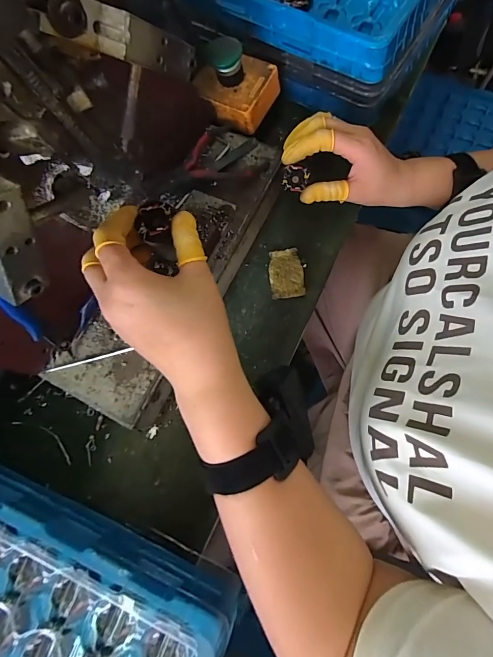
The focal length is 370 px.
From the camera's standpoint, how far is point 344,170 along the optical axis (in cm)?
33.7

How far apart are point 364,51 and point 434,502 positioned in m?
0.366

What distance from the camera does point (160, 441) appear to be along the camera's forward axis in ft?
1.244

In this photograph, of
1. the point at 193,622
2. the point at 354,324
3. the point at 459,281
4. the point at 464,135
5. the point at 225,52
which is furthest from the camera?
the point at 464,135

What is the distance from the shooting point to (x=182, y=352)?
0.246 metres

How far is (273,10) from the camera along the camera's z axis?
0.325m

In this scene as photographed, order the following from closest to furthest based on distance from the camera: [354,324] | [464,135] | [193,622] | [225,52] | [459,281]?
[459,281]
[193,622]
[225,52]
[354,324]
[464,135]

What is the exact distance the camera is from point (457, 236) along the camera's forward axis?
10.10 inches

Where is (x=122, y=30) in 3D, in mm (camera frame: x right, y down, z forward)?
(-59, -143, 164)

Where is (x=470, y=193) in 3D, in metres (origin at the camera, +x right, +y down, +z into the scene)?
(0.182, -0.110, 0.269)

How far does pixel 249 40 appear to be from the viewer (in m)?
0.370

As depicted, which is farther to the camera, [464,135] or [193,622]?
[464,135]

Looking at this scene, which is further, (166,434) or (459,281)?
(166,434)

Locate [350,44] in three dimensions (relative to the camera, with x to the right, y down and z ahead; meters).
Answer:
(0.097, -0.269, 0.304)

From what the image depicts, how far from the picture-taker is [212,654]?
0.278 m

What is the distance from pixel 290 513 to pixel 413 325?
15.4 centimetres

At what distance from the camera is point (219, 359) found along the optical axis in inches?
9.75

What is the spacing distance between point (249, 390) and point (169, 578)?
0.163 meters

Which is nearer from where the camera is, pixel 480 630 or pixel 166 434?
pixel 480 630

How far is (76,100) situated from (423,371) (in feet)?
0.838

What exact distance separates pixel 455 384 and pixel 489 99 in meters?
0.722

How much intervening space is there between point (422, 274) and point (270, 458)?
0.178m

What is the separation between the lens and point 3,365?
1.064 feet
